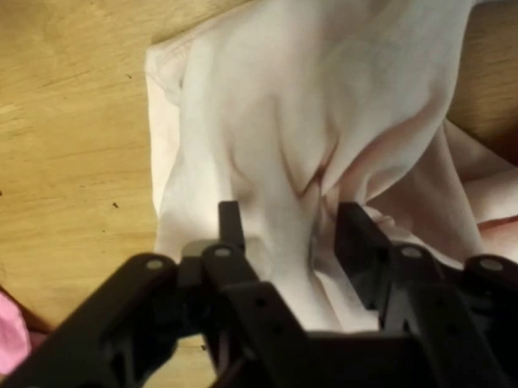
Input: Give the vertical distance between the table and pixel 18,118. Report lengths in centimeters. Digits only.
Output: 0.0
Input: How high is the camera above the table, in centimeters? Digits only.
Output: 23.0
